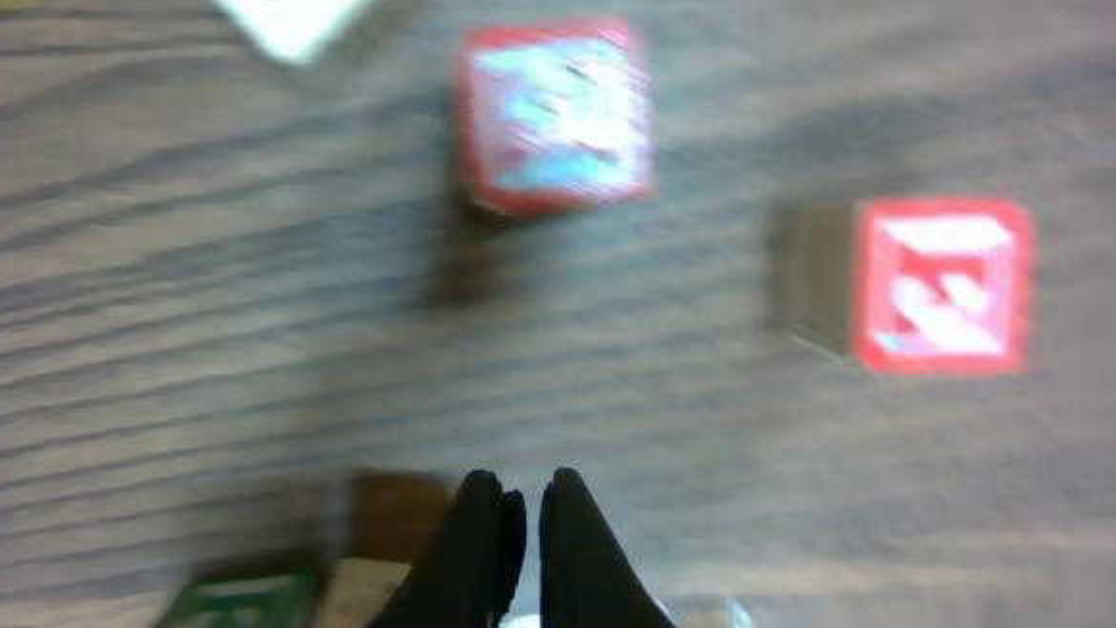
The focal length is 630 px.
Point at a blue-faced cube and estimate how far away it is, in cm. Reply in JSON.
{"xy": [552, 118], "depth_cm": 10.3}
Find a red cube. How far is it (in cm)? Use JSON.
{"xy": [946, 287], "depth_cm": 10.8}
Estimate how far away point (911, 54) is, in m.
0.134
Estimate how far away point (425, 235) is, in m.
0.135
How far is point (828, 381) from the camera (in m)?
0.142
